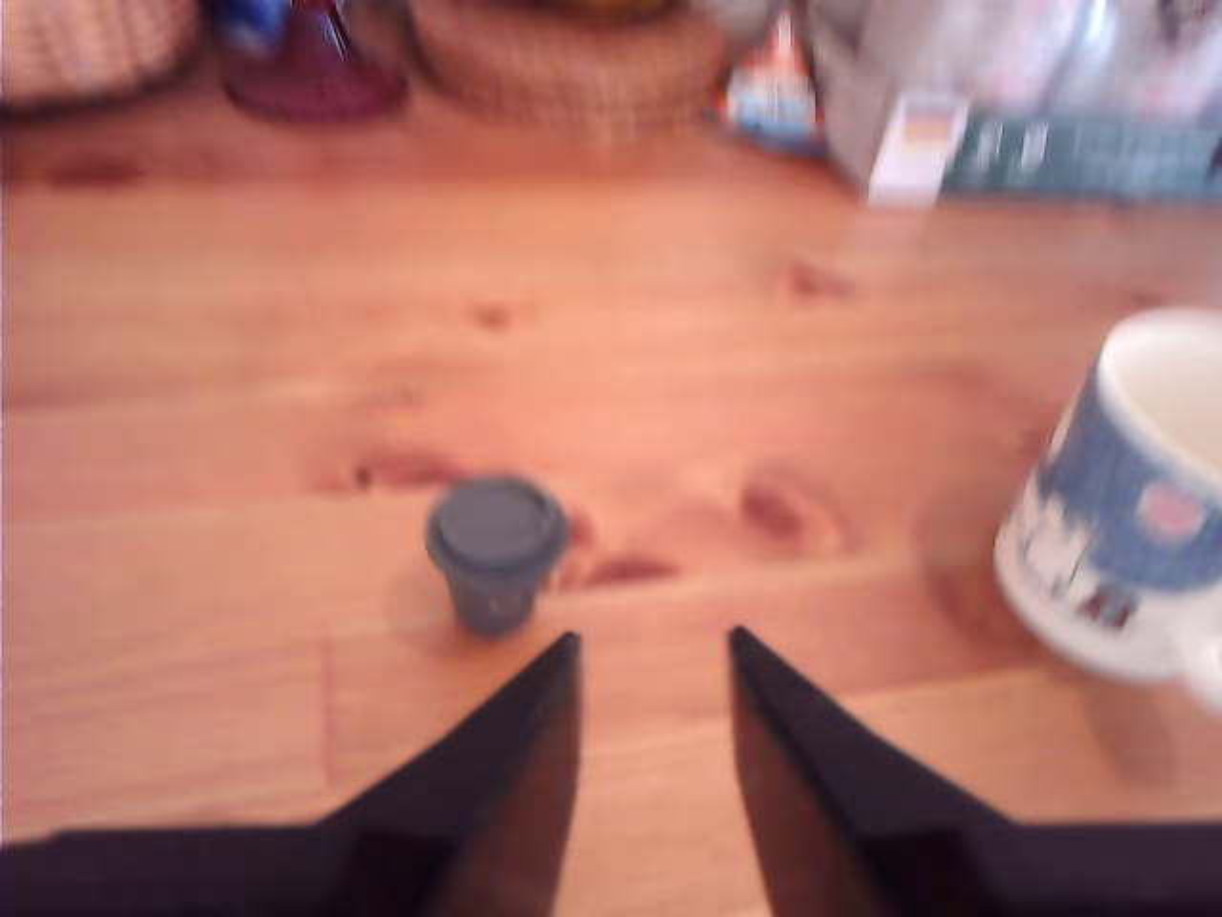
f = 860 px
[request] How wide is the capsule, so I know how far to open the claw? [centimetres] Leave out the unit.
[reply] 3.3
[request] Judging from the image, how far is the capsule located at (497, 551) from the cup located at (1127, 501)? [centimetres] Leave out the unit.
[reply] 16.4
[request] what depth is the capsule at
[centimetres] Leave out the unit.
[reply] 21.4
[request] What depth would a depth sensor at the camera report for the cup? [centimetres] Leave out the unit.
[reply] 22.7
